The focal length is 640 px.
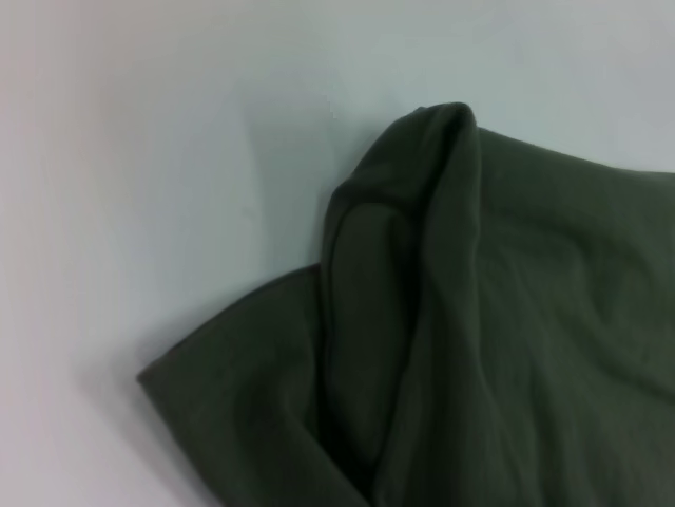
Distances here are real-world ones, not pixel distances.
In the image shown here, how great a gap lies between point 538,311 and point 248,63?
0.158 metres

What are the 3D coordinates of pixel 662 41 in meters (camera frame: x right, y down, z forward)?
(0.257, -0.167, 0.501)

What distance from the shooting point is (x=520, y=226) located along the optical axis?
29.1cm

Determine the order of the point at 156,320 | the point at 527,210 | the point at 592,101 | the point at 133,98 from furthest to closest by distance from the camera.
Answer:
the point at 592,101, the point at 527,210, the point at 133,98, the point at 156,320

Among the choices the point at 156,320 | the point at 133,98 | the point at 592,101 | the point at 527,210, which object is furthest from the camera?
the point at 592,101

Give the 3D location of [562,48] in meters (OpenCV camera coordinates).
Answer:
(0.145, -0.132, 0.406)

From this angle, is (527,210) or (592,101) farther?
(592,101)

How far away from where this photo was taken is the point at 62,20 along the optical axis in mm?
222

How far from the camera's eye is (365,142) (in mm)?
276

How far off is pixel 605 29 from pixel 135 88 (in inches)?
14.18

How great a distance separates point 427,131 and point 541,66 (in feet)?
0.559

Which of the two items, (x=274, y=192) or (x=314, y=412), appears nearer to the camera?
(x=314, y=412)

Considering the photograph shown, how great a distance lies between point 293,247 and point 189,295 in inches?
1.78

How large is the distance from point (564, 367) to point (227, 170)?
160 millimetres

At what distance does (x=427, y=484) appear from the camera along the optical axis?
0.206 metres

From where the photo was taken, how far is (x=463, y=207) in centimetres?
23.7

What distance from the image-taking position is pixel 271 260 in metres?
0.226

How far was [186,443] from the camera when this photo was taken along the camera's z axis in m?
0.187

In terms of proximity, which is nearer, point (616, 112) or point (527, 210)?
point (527, 210)

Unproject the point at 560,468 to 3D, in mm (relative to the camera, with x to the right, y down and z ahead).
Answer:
(87, 80, 246)

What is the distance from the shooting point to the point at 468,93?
33.1 centimetres

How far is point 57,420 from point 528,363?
0.173 metres

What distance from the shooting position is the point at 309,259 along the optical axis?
236mm
